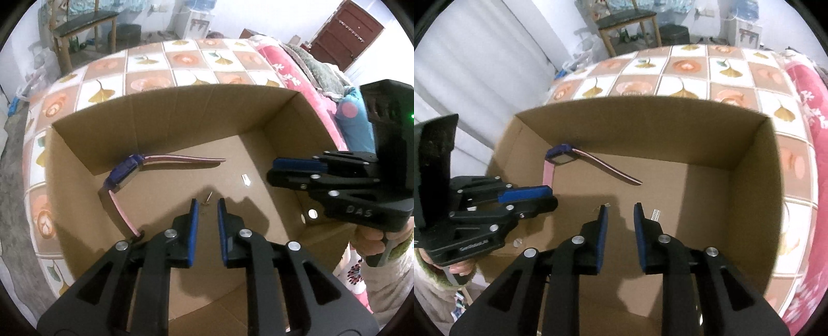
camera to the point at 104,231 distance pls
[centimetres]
12.1
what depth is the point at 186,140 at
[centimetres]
20.2
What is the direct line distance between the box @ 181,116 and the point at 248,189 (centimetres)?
14.3
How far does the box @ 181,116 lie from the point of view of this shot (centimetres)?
15.0
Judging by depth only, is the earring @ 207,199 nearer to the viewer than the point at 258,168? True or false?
True
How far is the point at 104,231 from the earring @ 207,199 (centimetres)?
13.0
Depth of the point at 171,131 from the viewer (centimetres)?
16.5
